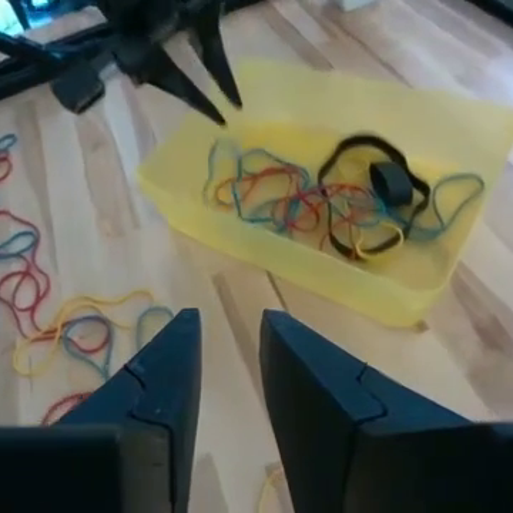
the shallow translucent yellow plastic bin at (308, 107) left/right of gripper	right
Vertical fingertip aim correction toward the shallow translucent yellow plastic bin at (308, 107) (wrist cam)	up
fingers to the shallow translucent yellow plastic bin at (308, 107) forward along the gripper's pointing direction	0.39 m
